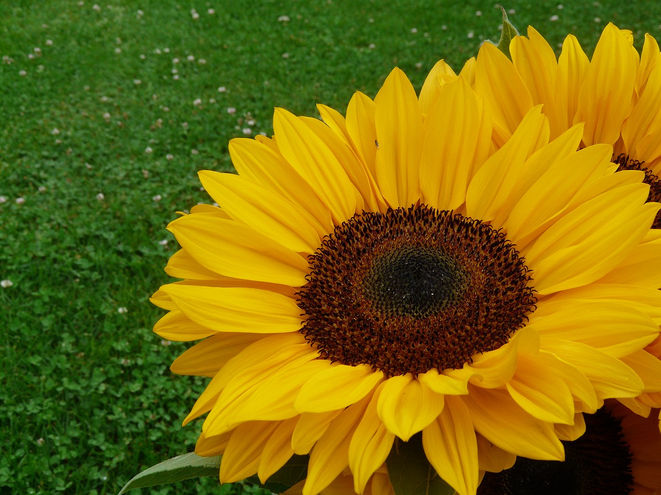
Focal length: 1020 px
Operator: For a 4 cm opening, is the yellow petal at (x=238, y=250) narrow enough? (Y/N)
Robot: Y
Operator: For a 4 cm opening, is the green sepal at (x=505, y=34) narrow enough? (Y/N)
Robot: Y
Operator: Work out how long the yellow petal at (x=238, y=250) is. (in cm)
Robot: 5.9 cm
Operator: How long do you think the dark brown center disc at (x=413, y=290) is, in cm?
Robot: 10.2 cm
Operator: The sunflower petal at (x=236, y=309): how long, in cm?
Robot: 5.5 cm
